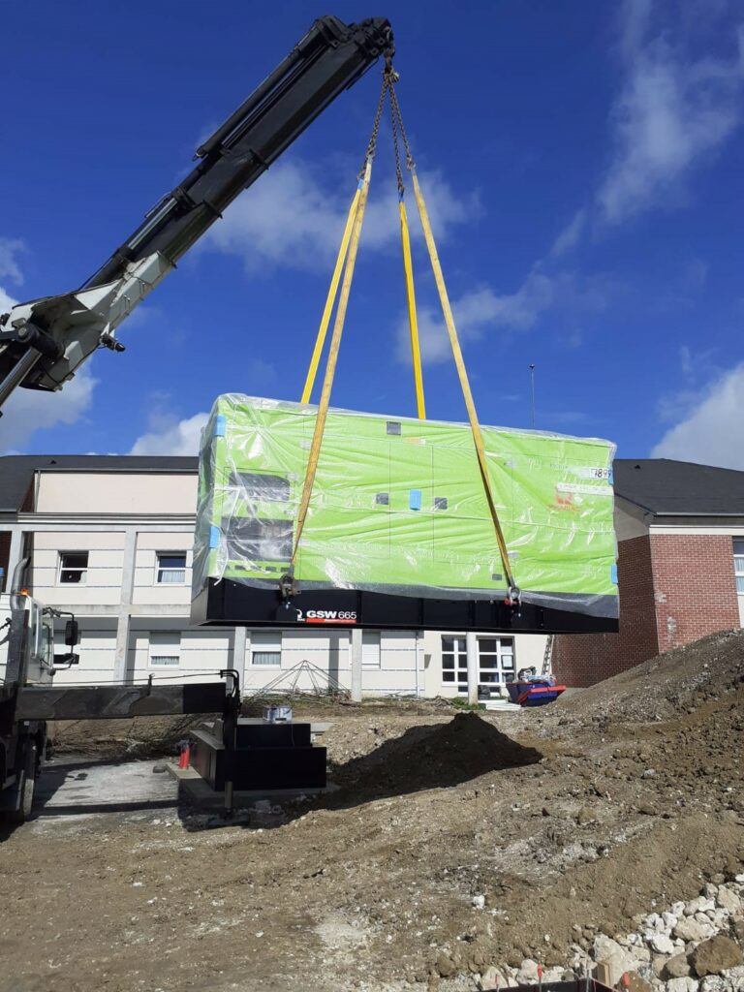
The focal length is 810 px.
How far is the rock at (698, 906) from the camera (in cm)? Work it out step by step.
Opposite edges: (685, 908), (714, 902)
Real size ~ 19.6 cm
Size in the image = sqrt((714 - 685)**2 + (908 - 902)**2) = 30 px
Distance from the camera = focal length * real size / size in the image = 810 * 19.6 / 30 = 529.2 cm
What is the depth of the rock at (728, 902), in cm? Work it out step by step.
Opposite edges: (730, 887), (730, 914)
Real size ~ 17.6 cm
Size in the image = 914 - 887 = 27 px
Distance from the camera = focal length * real size / size in the image = 810 * 17.6 / 27 = 528.0 cm
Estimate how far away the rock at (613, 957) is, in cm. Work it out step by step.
Opposite edges: (613, 938), (613, 986)
Real size ~ 29.8 cm
Size in the image = 986 - 938 = 48 px
Distance from the camera = focal length * real size / size in the image = 810 * 29.8 / 48 = 502.9 cm
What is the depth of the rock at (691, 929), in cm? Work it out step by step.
Opposite edges: (673, 929), (710, 929)
Real size ~ 23.6 cm
Size in the image = 710 - 673 = 37 px
Distance from the camera = focal length * real size / size in the image = 810 * 23.6 / 37 = 516.6 cm
